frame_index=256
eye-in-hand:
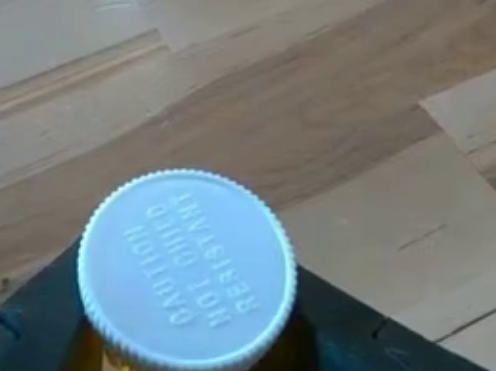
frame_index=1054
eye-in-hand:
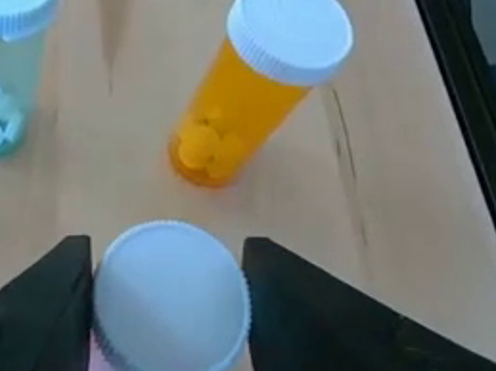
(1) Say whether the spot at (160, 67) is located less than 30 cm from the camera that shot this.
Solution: Yes
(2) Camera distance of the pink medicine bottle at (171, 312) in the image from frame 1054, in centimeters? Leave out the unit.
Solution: 9.9
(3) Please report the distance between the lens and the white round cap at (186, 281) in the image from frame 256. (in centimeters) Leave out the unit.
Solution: 7.8
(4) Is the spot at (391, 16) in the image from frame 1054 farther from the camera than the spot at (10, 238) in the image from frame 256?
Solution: Yes
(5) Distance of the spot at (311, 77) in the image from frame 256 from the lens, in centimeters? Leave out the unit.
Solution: 19.0
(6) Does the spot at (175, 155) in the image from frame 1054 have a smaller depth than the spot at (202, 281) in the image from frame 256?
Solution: No
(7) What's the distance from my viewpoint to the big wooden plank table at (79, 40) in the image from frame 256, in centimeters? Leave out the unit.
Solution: 19.9
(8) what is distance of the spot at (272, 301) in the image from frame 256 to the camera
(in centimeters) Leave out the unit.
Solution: 7.8
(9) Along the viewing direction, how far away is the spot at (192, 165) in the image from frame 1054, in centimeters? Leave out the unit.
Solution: 18.7
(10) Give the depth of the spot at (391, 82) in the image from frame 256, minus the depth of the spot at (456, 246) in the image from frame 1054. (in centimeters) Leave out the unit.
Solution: -4.8
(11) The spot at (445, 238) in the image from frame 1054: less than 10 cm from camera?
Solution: No
